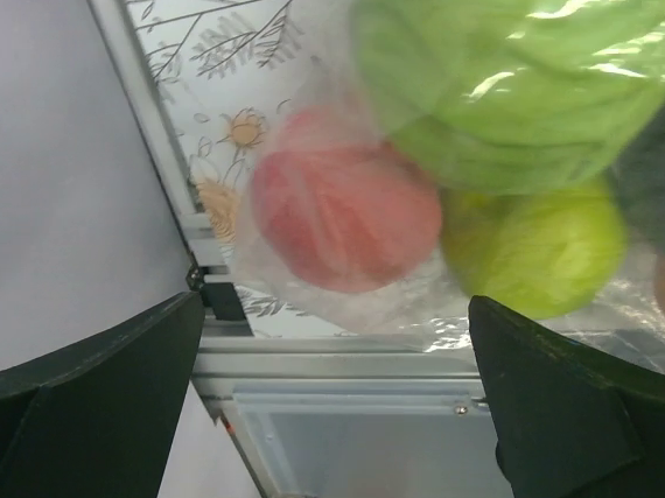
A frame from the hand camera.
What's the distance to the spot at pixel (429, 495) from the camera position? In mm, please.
Roughly 431 mm from the viewpoint.
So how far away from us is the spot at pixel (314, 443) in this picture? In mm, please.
The camera is 391 mm from the spot at pixel (314, 443).
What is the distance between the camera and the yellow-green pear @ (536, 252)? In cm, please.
Depth: 15.1 cm.
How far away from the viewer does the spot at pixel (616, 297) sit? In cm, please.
Somewhere near 24.8 cm.
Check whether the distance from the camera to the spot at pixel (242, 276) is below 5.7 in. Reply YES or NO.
NO
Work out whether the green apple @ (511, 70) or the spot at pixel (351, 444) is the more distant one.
The spot at pixel (351, 444) is the farther one.
